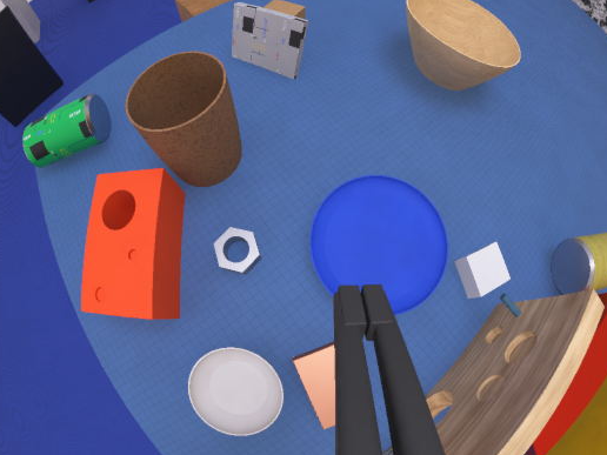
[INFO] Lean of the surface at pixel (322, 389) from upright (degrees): 90
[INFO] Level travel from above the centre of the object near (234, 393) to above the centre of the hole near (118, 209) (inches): 7.4
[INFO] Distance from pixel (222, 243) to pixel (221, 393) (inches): 5.7
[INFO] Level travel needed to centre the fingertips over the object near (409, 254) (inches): 3.3
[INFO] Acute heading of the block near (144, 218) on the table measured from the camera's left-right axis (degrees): 87
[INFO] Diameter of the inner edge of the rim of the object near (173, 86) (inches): 3.4
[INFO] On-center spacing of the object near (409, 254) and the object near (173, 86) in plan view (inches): 8.3
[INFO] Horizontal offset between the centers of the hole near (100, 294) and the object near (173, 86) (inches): 7.0
